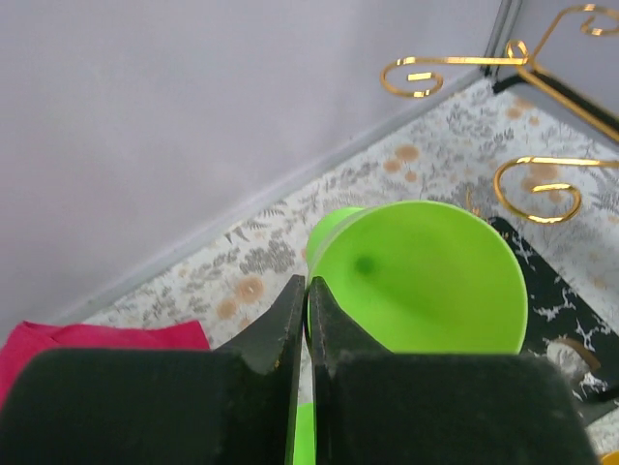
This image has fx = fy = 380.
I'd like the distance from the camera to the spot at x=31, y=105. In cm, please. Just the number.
35.2
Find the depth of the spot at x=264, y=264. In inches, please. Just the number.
22.2
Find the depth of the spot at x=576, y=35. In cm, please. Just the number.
64.1
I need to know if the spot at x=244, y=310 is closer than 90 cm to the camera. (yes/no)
Yes
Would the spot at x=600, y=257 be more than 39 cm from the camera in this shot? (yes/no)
Yes
